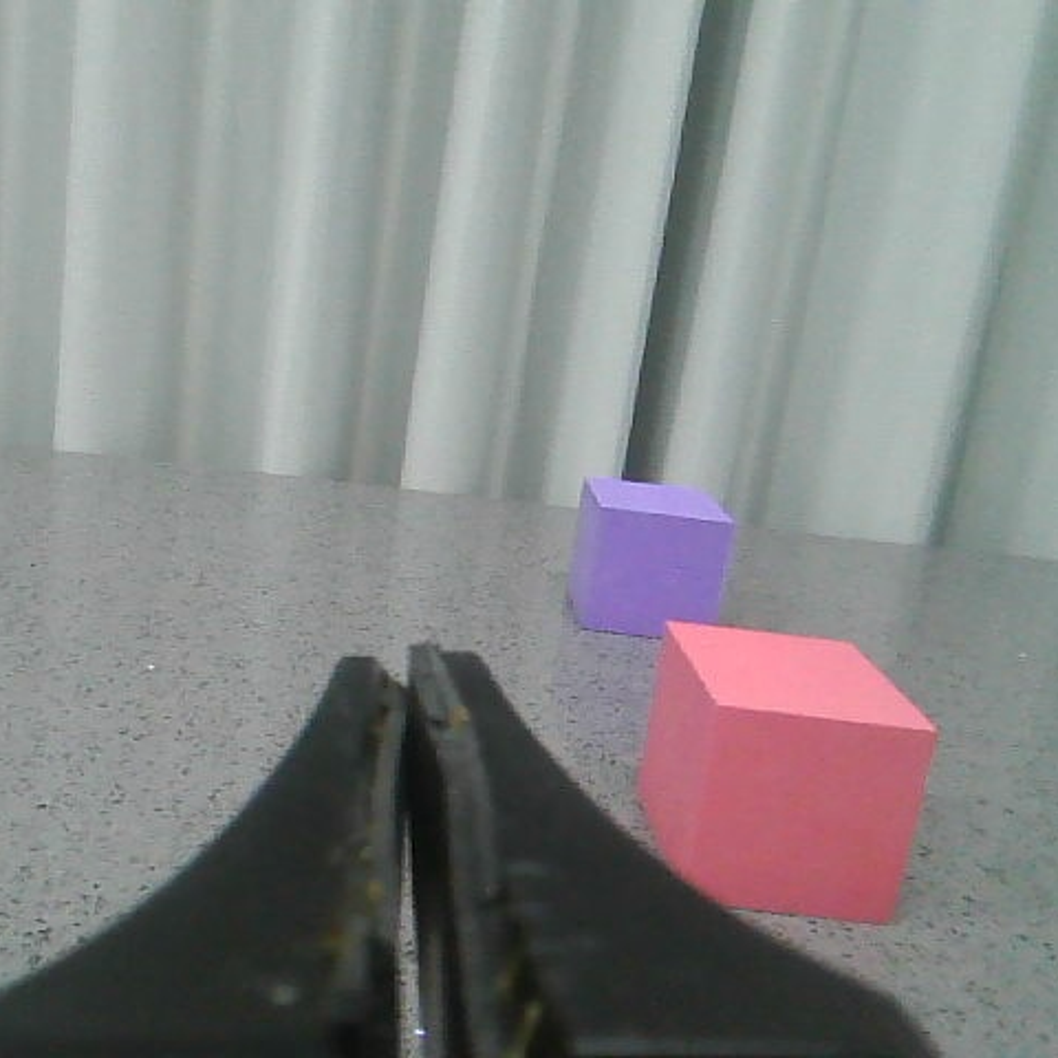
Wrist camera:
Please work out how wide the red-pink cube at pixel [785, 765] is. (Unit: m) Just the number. 0.081
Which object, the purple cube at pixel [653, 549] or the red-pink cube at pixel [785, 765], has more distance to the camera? purple cube
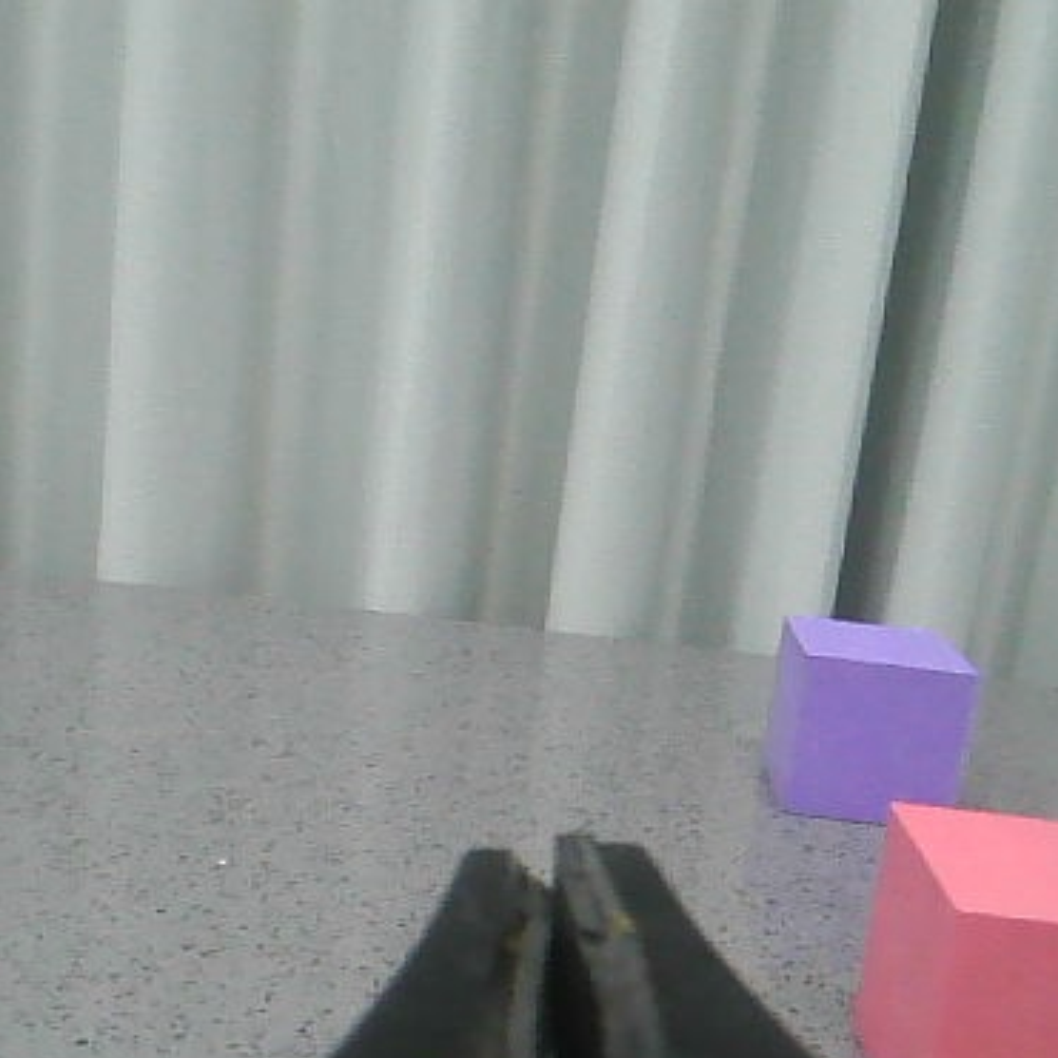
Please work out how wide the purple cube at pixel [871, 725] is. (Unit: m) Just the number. 0.068
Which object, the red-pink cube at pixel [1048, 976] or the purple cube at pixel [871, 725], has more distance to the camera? purple cube
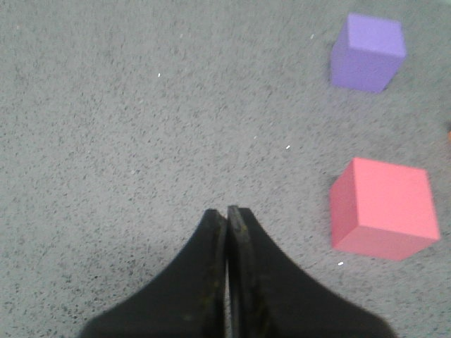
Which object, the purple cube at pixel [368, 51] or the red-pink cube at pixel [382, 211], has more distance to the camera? purple cube
